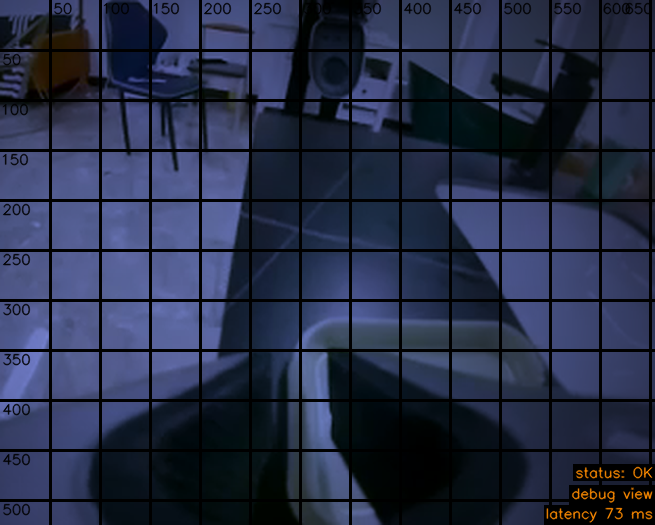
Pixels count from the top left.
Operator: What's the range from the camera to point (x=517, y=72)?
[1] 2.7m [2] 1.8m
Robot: 1
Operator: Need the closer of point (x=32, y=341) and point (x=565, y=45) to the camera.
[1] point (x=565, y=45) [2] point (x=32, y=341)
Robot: 2
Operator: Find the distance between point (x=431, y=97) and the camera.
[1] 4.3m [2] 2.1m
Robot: 2
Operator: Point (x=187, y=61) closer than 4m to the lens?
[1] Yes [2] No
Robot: 1
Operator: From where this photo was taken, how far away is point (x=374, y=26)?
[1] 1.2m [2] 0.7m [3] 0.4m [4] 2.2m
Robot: 4
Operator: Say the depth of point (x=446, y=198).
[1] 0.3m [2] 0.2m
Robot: 1
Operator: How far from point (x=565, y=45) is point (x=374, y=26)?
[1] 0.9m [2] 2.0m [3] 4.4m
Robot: 2
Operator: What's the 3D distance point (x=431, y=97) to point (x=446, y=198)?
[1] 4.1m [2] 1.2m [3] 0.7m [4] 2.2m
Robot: 4
